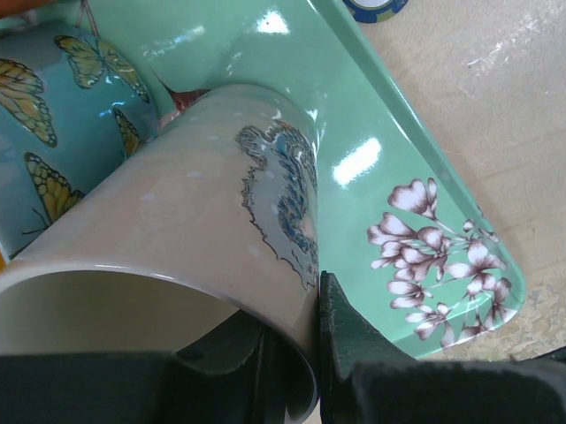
Suppose you drive the end effector forward by 7 cm. Would you still come up short of the patterned cup located at (50, 114)?
A) No
B) Yes
A) No

From the tips of the fingers, how far forward along the approach axis is the floral tray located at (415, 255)?
A) 7.1 cm
B) 2.6 cm
C) 11.8 cm
D) 4.3 cm
A) 7.1 cm

Estimate the left/right move needed to align the gripper with the patterned cup located at (50, 114).
A) 9.1 cm to the right
B) 9.1 cm to the left
B) 9.1 cm to the left

Give me the side offset to the floral tray, measured from the fingertips.
A) 6.9 cm to the left
B) 6.9 cm to the right
B) 6.9 cm to the right

